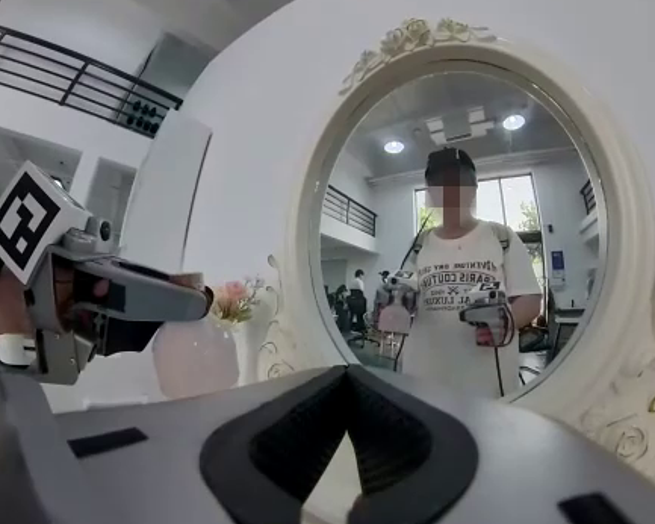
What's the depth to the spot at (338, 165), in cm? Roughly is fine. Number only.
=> 44
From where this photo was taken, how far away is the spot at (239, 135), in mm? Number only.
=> 762
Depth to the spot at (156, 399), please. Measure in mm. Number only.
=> 842
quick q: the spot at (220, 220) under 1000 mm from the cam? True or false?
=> true
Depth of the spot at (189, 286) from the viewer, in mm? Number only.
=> 177
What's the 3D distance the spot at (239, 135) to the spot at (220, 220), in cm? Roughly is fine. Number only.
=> 33
